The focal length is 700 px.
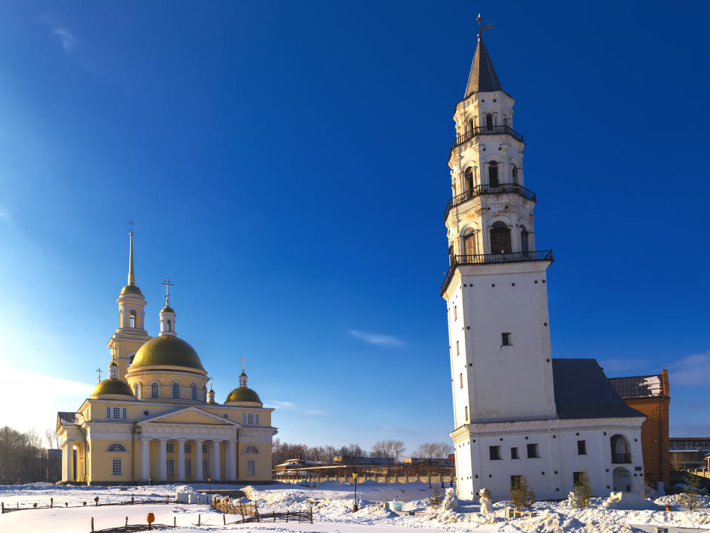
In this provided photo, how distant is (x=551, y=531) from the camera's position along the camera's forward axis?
24793mm

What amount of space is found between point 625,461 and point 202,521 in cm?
2258

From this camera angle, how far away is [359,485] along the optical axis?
63126 millimetres

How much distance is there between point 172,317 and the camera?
250 ft

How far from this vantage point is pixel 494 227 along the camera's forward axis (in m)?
41.7

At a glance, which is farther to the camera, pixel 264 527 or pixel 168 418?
pixel 168 418

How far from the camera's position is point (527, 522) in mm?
26575

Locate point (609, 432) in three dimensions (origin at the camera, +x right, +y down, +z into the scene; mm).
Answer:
(13831, 9042, 38274)

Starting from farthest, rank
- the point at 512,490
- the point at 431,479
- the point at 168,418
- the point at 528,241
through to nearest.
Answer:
the point at 431,479, the point at 168,418, the point at 528,241, the point at 512,490

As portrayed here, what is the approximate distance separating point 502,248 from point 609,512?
17.0 meters

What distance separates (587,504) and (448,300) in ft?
54.6

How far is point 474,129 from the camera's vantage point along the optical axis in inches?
1710

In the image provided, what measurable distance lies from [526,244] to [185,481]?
4022cm

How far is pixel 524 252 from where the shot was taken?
4068 centimetres

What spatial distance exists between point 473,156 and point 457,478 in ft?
63.9

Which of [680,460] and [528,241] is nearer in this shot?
[528,241]

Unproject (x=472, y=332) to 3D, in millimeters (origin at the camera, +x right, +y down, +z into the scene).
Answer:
(6676, 3758, 39871)

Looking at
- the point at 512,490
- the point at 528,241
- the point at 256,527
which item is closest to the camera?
the point at 256,527

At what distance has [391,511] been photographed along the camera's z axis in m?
32.5

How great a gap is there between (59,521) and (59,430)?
43592 mm

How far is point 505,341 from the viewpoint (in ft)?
130

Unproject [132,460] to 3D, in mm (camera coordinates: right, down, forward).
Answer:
(-20130, 17504, 63575)
